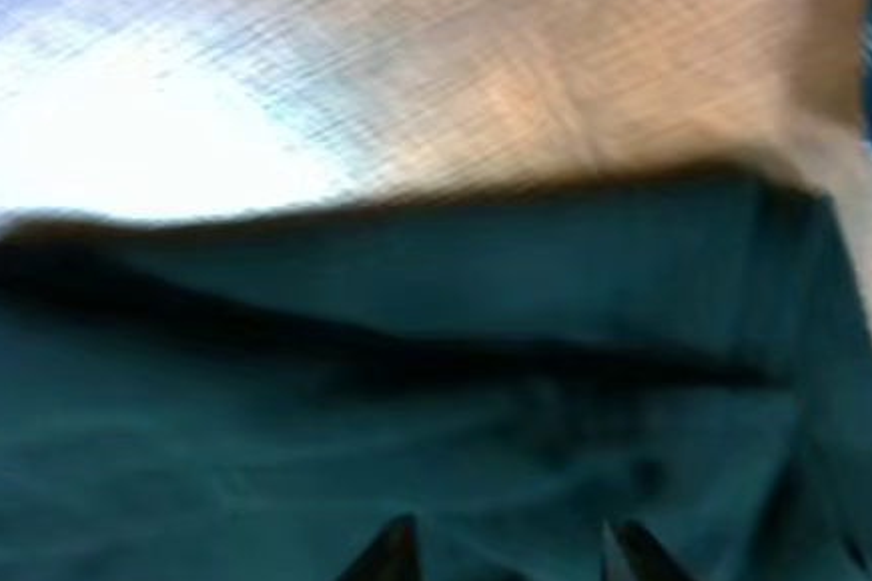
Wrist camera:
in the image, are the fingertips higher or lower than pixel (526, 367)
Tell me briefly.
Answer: In the image, the fingertips appear lower than pixel (526, 367).
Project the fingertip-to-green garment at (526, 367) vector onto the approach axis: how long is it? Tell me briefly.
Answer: Roughly 5 centimeters.
